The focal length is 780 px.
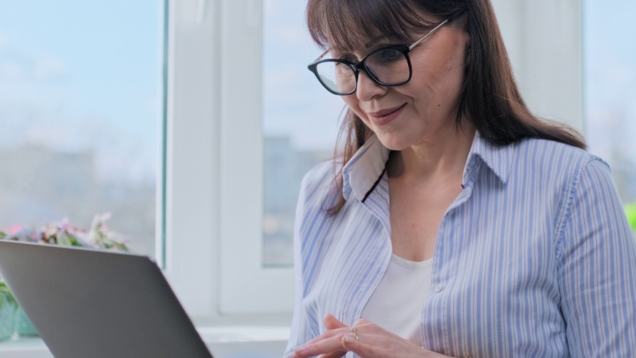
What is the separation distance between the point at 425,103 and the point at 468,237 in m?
0.21

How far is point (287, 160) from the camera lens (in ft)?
6.20

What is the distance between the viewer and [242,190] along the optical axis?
1.82 meters

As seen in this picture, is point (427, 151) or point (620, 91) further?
point (620, 91)

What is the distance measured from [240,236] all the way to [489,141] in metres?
0.80

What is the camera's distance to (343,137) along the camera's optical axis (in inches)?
57.6

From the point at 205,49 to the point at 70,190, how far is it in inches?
17.2

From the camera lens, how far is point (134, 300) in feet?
2.59

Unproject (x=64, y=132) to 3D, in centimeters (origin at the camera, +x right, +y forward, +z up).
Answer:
(-57, 178, 11)

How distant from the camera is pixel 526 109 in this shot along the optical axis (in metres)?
1.23

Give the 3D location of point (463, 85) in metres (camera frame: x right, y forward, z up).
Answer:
(0.22, 1.19, 0.14)

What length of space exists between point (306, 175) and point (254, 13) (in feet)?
1.80

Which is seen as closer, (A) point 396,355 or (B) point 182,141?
(A) point 396,355

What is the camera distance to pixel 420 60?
1.12m

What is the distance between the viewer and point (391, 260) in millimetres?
1201

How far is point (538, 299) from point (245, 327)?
86 cm

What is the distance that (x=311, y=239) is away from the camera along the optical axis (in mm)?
1343

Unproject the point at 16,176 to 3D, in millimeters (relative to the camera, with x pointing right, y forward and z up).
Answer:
(-663, 1762, 5)

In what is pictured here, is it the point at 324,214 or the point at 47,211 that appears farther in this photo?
the point at 47,211

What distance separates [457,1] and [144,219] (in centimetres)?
98

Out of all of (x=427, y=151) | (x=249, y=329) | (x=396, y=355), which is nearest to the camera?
(x=396, y=355)

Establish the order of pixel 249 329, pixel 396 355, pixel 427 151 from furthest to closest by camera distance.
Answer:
pixel 249 329, pixel 427 151, pixel 396 355

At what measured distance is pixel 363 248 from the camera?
1232 mm
